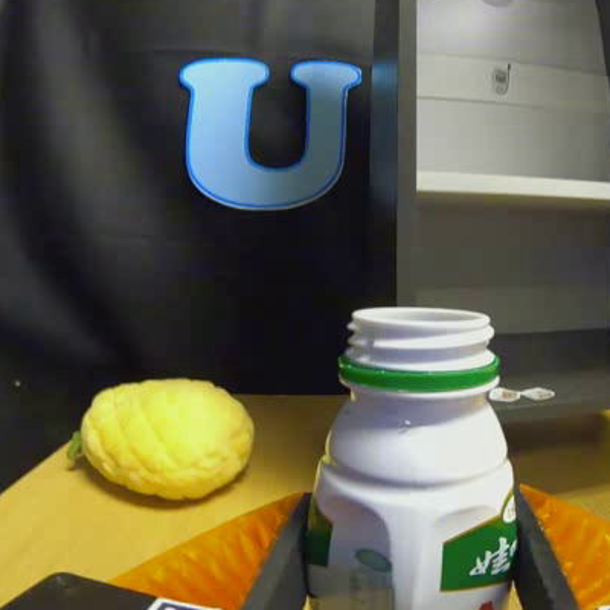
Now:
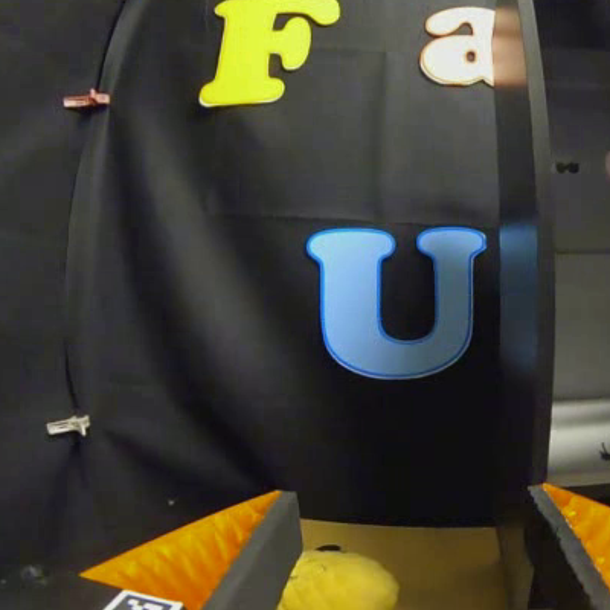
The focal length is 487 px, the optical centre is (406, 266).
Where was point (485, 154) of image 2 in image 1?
[364, 5]
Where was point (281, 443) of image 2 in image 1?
[136, 291]
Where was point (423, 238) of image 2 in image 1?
[297, 69]
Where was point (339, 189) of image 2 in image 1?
[220, 26]
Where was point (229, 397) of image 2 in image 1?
[83, 241]
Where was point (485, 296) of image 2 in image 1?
[357, 127]
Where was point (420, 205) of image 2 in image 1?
[297, 41]
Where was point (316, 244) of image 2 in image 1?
[190, 73]
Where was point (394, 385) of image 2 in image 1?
[259, 217]
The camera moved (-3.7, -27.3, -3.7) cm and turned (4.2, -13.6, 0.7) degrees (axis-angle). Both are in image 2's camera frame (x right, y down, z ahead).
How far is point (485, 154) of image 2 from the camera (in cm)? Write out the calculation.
Same point in image 1: (364, 5)
Lens distortion: too large to triangulate
Depth: about 89.7 cm
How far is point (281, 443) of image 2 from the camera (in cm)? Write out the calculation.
Same point in image 1: (136, 291)
Lens distortion: too large to triangulate
Depth: about 87.0 cm
